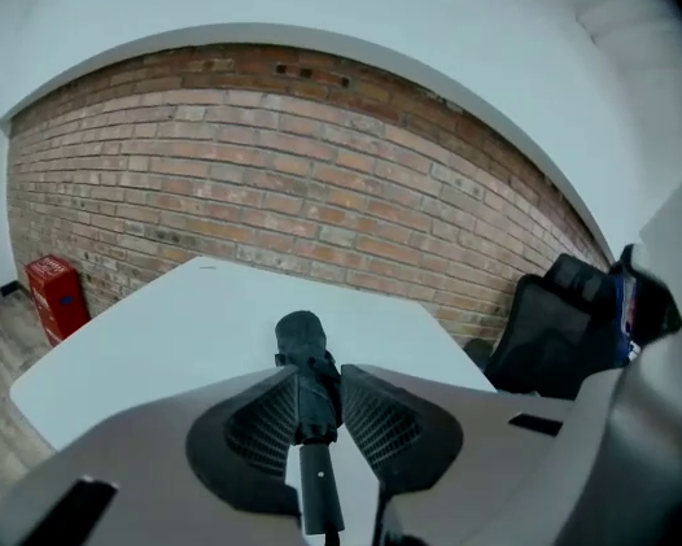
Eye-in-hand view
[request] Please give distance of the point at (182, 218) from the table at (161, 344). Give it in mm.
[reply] 452mm
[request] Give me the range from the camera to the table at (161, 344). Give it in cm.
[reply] 21.9cm
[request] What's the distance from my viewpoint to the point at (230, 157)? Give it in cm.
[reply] 46.0cm
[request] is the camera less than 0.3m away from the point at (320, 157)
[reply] nope
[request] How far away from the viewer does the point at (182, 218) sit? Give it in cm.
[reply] 48.7cm
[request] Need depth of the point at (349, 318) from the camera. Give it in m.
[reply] 0.475m
